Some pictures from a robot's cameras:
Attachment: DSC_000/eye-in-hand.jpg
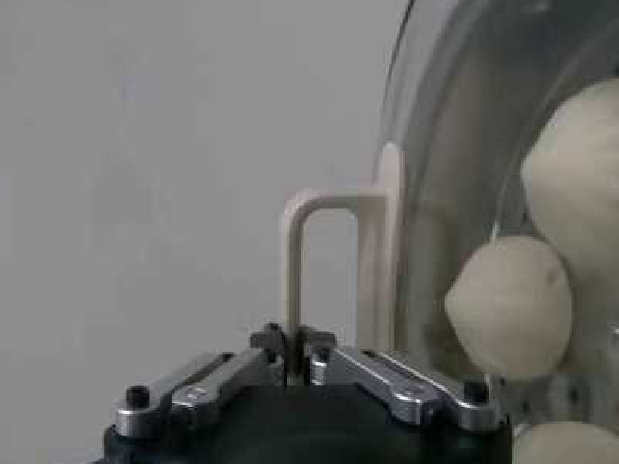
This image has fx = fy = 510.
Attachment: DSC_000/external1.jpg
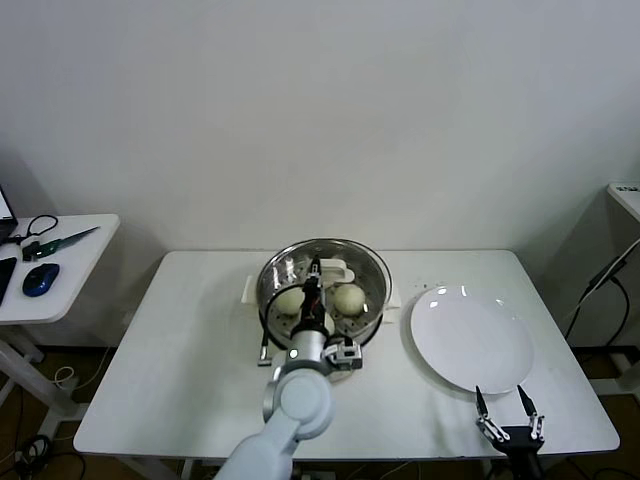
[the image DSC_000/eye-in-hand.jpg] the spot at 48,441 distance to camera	52.8 centimetres
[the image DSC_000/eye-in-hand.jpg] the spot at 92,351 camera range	52.4 centimetres
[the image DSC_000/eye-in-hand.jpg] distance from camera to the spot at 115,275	51.8 centimetres
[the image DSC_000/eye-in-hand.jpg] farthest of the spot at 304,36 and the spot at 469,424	the spot at 304,36
